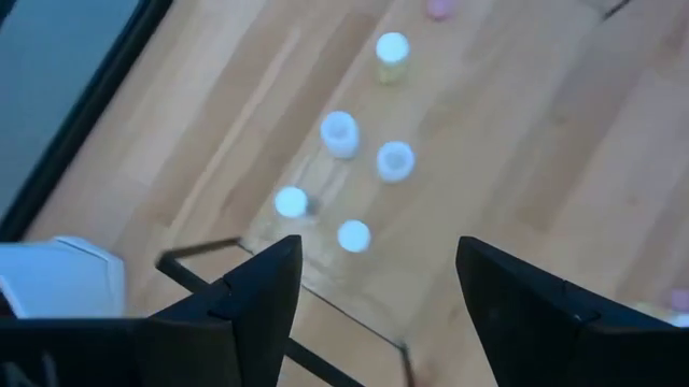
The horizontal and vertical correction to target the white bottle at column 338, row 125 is 2 cm to the left and 1 cm up.
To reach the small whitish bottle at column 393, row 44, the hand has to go right.
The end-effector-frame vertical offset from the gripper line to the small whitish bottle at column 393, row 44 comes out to 8 cm up.
